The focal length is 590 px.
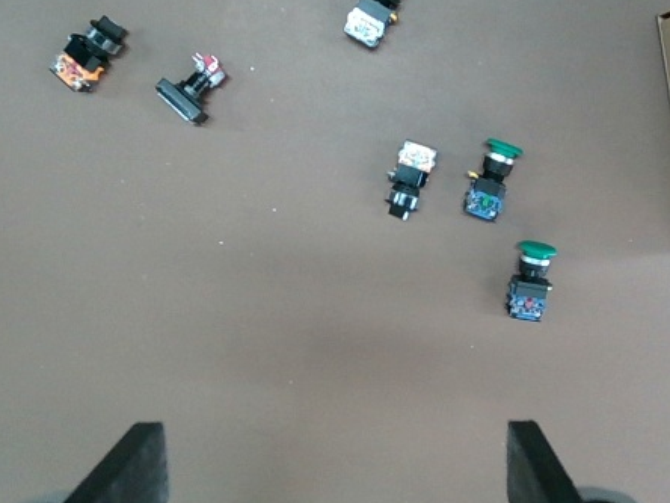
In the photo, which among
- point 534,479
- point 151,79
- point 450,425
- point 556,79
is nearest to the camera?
point 534,479

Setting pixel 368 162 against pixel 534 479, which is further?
pixel 368 162

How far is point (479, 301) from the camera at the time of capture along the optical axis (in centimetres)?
61.8

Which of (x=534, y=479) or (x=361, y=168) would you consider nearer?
(x=534, y=479)

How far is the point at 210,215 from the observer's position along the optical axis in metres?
0.63

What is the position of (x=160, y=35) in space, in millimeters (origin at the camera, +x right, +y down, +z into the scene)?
(-177, -220, 596)

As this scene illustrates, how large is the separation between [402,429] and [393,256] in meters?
0.20

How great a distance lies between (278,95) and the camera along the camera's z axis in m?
0.60

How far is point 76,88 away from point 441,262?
0.41 m

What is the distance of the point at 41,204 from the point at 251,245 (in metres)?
0.23

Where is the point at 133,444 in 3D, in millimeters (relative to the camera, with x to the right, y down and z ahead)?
(-47, 45, 142)

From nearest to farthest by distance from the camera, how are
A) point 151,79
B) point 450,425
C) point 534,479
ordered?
point 534,479 < point 151,79 < point 450,425

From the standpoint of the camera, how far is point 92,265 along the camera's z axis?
2.130ft

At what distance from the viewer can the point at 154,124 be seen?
2.014 feet

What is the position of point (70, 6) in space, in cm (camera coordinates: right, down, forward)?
(-26.8, -24.9, 59.8)

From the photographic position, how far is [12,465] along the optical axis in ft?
2.31

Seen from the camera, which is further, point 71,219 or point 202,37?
point 71,219

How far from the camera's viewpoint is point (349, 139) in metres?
0.60

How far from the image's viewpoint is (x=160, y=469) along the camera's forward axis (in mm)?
158

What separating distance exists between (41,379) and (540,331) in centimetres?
55.6

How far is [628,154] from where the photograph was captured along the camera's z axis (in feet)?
1.89

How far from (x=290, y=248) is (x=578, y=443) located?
0.38 metres

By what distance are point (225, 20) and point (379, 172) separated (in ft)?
0.72
